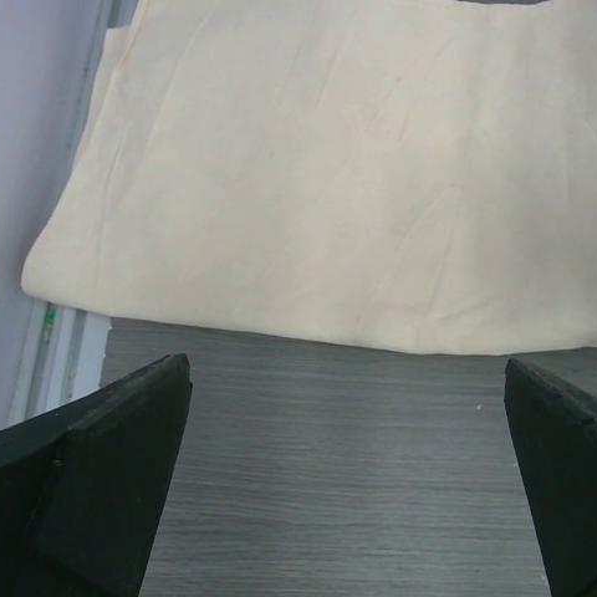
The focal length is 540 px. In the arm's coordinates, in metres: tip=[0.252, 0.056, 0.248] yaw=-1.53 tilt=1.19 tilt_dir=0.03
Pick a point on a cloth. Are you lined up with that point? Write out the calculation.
Cloth: pixel (363, 179)
Where the gripper would land if lowered straight down: (343, 433)
Offset right in the picture ≈ 0.015 m
Offset up in the picture ≈ 0.192 m
Picture right, in the arm's axes = (cos(yaw), sin(yaw)) = (cos(-1.53), sin(-1.53)) = (0.041, -0.999)
Picture up, in the arm's axes = (-sin(yaw), cos(yaw)) = (0.999, 0.041)
Move = offset right × picture right + offset up × picture up = 0.015 × (0.041, -0.999) + 0.192 × (0.999, 0.041) = (0.192, -0.007) m
New position = tip + move = (0.252, 0.056) + (0.192, -0.007) = (0.444, 0.049) m
Length of the move = √(0.192² + (-0.007)²) = 0.192 m
Lined up (within 0.02 m)? 0.192 ≥ 0.02, so no
